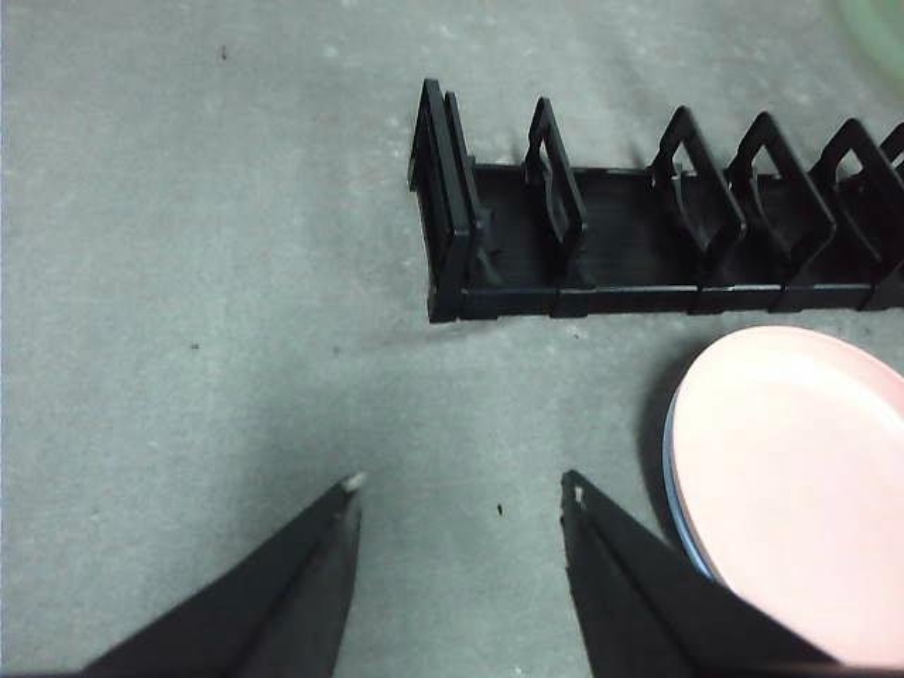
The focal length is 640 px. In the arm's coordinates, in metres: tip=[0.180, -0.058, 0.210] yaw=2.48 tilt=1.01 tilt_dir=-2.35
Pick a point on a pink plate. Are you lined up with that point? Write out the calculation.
Pink plate: pixel (805, 468)
Where the gripper would land if lowered vertically: (386, 672)
Error right in the image ≈ 0.229 m
Error up in the image ≈ 0.107 m
Image right, in the arm's axes = (cos(yaw), sin(yaw)) = (cos(2.48), sin(2.48)) = (-0.789, 0.614)
Image up, in the arm's axes = (-sin(yaw), cos(yaw)) = (-0.614, -0.789)
Move = error right * image right + error up * image up = 0.229 * (-0.789, 0.614) + 0.107 * (-0.614, -0.789) = (-0.246, 0.056) m
New position = tip + move = (0.180, -0.058) + (-0.246, 0.056) = (-0.066, -0.002) m
Distance to move = sqrt((-0.246)^2 + 0.056^2) = 0.252 m
Lined up (within 0.02 m)? 0.252 >= 0.02, so no
